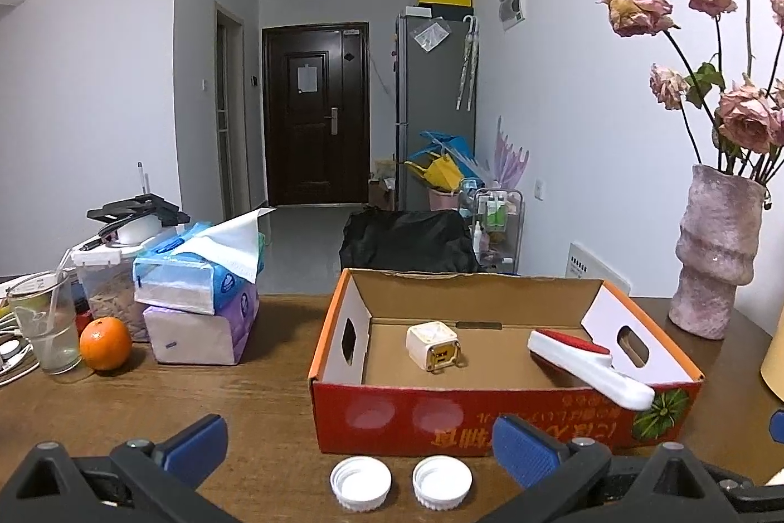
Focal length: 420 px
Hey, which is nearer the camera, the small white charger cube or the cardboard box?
The cardboard box.
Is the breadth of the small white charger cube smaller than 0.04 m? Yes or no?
No.
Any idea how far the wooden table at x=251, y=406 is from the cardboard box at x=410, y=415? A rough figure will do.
Approximately 0.16 m.
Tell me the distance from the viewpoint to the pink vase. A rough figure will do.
Approximately 0.40 m.
